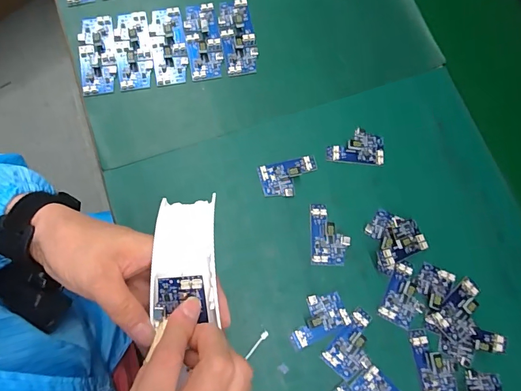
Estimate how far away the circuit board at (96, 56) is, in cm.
40.8
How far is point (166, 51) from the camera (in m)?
0.412
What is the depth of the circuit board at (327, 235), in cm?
36.6
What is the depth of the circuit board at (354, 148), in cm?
39.0
